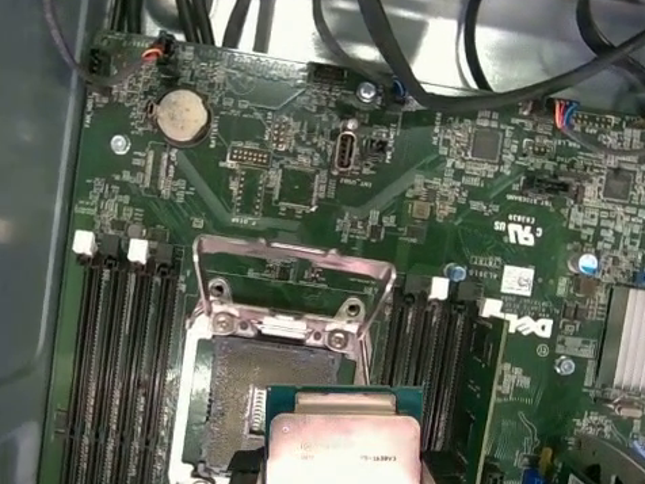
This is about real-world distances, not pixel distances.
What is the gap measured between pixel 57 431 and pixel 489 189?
0.679 ft

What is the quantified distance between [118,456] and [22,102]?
142 millimetres

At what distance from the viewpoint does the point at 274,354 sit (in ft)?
0.714

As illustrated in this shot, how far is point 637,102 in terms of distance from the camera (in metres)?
0.242

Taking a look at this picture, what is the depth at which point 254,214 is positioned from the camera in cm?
22.1

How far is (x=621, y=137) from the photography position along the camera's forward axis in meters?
0.229

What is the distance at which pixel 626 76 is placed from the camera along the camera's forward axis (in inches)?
9.49

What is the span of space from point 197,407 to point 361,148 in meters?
0.126

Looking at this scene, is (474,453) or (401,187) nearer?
(474,453)

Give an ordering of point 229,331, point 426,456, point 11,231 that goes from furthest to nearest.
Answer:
point 229,331
point 11,231
point 426,456

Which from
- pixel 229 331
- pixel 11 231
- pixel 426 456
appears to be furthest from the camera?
pixel 229 331

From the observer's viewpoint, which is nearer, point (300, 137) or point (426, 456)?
point (426, 456)

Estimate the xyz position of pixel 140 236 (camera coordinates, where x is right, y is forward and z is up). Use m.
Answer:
(-0.074, 0.218, 0.002)

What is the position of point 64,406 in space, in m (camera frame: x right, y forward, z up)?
(-0.108, 0.217, -0.068)

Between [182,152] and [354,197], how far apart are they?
0.073 metres

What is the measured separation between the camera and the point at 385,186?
0.224 m

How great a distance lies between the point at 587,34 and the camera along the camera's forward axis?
0.216m

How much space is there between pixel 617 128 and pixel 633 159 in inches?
0.59

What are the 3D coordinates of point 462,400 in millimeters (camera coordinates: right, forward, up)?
(57, 216, -65)

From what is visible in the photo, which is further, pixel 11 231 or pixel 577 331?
pixel 577 331

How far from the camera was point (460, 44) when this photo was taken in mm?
238

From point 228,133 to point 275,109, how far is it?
2.2cm

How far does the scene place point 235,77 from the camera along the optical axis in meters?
0.220
